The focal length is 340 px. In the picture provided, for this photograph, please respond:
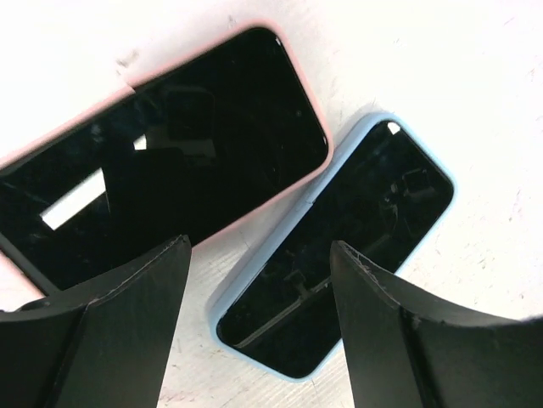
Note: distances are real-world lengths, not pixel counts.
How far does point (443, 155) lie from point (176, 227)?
15.3 cm

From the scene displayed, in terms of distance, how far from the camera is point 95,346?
0.073 meters

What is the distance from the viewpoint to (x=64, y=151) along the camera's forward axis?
0.132m

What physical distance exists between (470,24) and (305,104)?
0.342 feet

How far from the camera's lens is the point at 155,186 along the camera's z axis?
14.4 cm

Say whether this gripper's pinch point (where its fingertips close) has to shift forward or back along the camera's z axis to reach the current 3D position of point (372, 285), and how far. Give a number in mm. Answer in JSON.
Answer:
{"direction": "back", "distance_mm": 58}

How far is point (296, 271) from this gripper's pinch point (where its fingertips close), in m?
0.034

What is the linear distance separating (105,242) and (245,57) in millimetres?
100

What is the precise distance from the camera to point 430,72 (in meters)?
0.174

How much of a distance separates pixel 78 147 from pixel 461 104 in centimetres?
19.5

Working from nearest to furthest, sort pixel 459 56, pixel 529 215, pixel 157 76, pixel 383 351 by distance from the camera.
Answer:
1. pixel 383 351
2. pixel 157 76
3. pixel 459 56
4. pixel 529 215

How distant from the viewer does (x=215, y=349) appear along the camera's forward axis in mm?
188

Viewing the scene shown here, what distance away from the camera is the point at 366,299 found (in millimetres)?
93

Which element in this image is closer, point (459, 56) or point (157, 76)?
point (157, 76)

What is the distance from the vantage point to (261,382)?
203mm

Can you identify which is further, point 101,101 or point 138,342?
point 101,101

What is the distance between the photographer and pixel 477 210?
0.209 meters

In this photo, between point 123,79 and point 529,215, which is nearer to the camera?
point 123,79

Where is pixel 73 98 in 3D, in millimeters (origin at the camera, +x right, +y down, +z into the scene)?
(-81, -45, 135)

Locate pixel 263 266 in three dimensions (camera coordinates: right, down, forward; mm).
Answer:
(-3, 29, 168)

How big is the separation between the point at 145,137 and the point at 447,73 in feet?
0.518

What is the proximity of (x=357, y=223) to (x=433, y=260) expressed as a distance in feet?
0.239

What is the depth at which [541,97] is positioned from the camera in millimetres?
197

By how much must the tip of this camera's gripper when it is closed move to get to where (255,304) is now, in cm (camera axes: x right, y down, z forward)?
(-0.2, 3.3, 2.3)

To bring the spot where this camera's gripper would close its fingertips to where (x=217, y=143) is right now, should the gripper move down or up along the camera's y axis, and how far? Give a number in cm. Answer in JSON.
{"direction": "up", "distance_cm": 4.5}

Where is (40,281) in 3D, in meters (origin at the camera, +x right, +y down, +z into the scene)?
(-0.100, 0.032, 0.143)

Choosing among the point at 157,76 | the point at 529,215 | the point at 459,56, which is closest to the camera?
the point at 157,76
